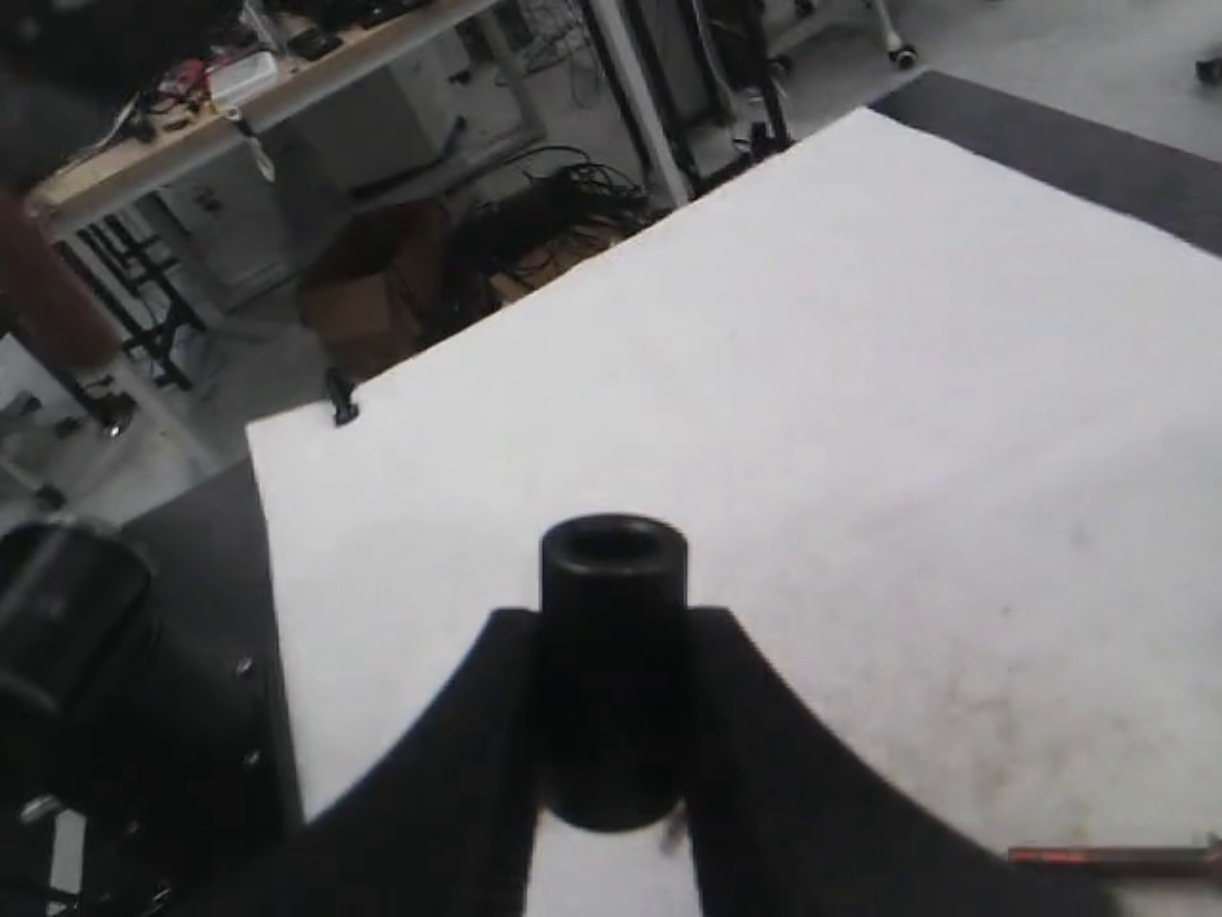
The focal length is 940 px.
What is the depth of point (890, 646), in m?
0.440
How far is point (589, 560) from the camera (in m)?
0.105
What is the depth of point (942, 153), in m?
0.740
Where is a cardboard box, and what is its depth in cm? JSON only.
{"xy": [367, 295], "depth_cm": 198.4}
